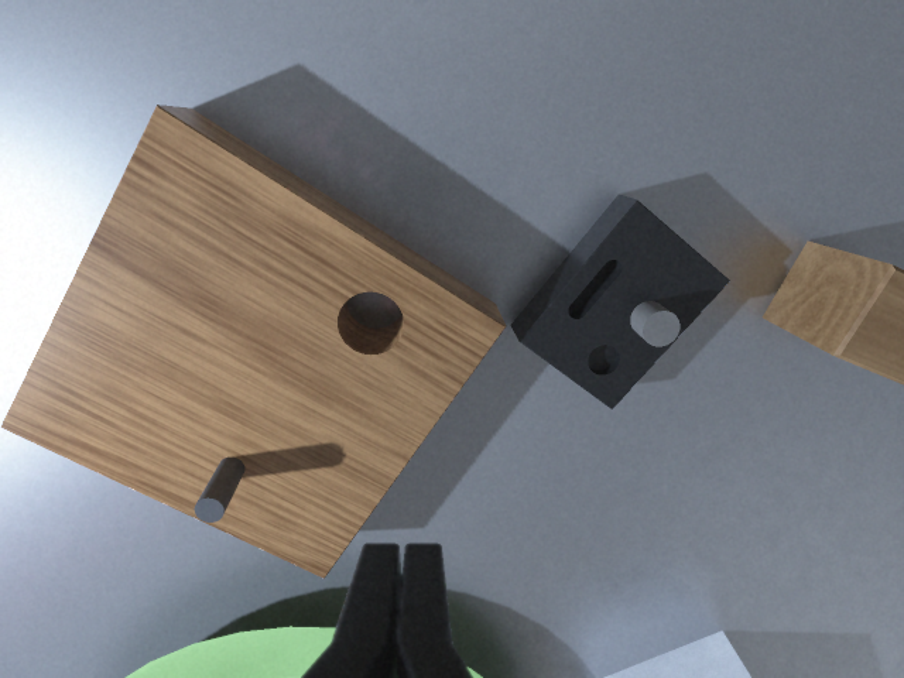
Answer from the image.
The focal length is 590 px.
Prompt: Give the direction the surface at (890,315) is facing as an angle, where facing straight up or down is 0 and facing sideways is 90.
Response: about 0°

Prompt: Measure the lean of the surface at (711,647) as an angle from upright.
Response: about 0°

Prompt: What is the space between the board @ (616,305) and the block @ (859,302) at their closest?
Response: about 3 cm

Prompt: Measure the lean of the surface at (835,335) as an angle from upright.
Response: about 1°

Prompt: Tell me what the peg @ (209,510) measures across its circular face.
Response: about 1 cm

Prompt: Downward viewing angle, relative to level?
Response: about 70°

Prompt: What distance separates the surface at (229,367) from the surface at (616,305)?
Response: about 14 cm

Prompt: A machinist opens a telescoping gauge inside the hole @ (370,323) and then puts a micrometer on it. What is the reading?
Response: about 2 cm

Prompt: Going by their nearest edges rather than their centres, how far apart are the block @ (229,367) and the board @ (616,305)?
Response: about 1 cm

